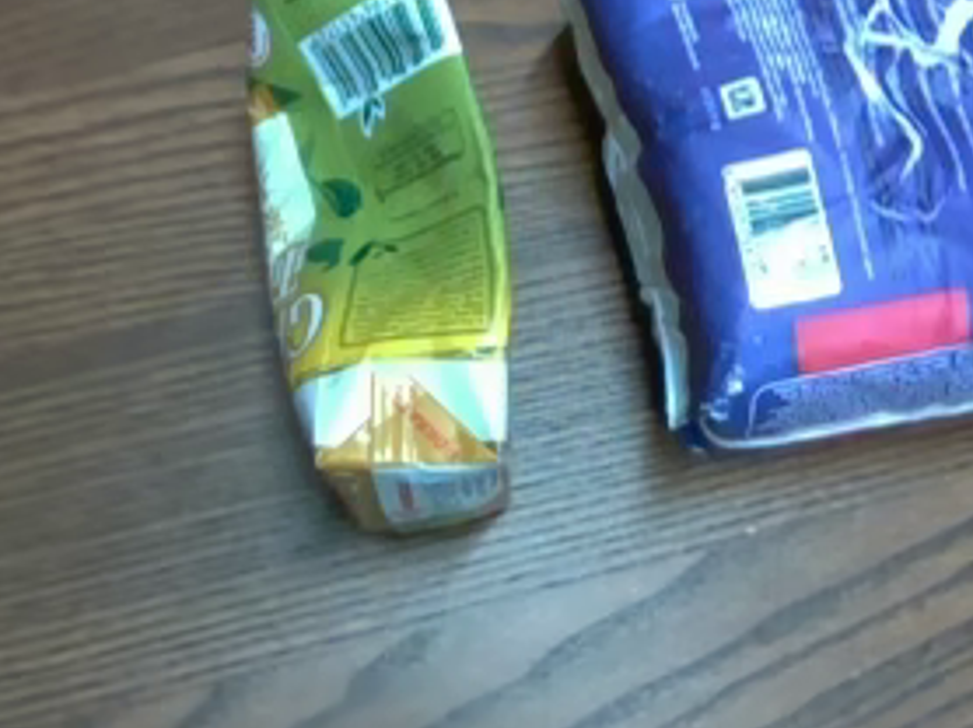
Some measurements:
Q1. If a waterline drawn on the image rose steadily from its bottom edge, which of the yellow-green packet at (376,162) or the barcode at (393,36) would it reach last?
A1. the barcode

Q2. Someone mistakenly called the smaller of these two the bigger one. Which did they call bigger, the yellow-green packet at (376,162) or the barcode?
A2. the barcode

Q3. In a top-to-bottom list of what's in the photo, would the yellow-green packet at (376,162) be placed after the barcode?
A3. yes

